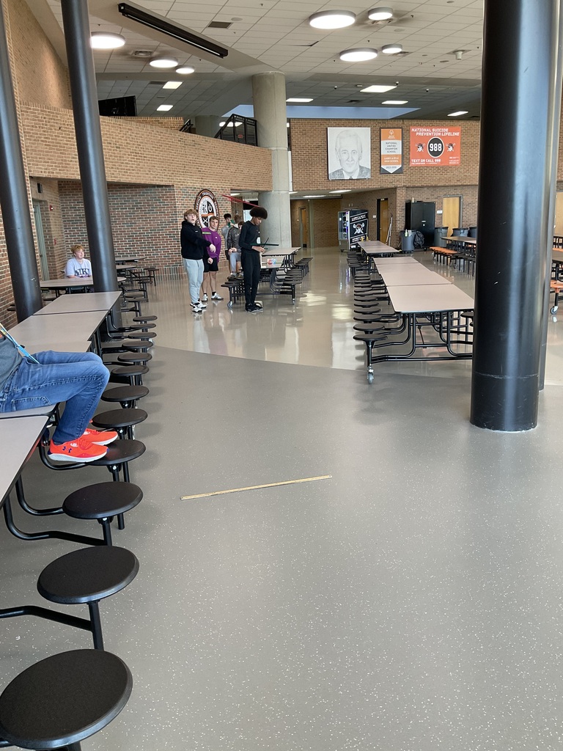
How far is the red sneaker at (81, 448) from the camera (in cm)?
313.5
